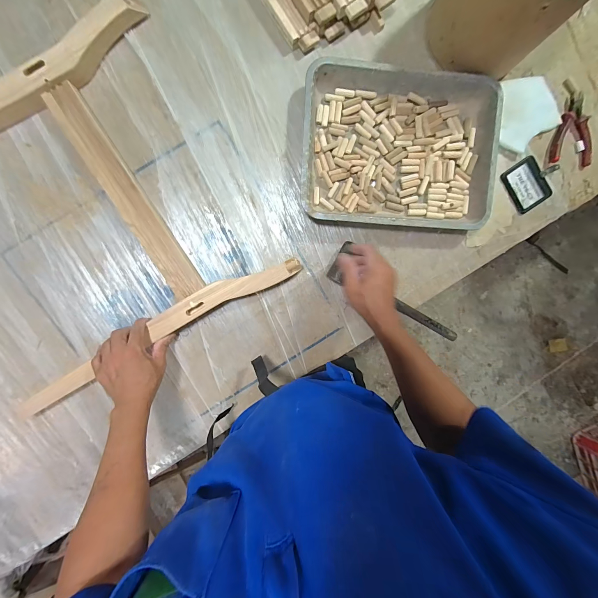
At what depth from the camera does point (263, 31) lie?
525 mm

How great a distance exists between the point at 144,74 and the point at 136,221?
27.6 centimetres

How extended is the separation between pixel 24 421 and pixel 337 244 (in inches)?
29.00

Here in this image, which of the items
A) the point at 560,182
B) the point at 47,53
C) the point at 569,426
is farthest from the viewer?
the point at 569,426

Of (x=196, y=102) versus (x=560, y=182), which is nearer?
(x=196, y=102)

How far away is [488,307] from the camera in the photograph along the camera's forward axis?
144.1 centimetres

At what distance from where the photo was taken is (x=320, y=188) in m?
0.567

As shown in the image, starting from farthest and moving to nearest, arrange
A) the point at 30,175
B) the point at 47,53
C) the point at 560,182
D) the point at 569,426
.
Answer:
the point at 569,426 → the point at 560,182 → the point at 30,175 → the point at 47,53

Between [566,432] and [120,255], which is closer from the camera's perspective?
[120,255]

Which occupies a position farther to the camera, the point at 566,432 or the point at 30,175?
the point at 566,432

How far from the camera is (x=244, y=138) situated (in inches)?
21.55

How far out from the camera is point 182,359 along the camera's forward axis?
57.9 cm

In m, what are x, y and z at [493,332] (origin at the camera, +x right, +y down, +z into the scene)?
(1.023, 0.178, 1.450)

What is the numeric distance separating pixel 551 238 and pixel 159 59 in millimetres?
1776

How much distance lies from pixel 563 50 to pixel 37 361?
1.250 meters

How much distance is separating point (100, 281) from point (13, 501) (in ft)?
1.644

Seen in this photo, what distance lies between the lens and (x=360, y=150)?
558mm

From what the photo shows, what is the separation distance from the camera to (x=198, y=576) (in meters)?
0.194

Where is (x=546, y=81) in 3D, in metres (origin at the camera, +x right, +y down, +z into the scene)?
(0.528, -0.464, 0.588)

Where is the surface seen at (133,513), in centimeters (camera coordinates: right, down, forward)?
(-21.2, 27.5, 35.3)

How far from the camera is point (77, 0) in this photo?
1.639 ft

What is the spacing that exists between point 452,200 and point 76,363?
0.843 metres

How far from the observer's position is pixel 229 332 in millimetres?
587
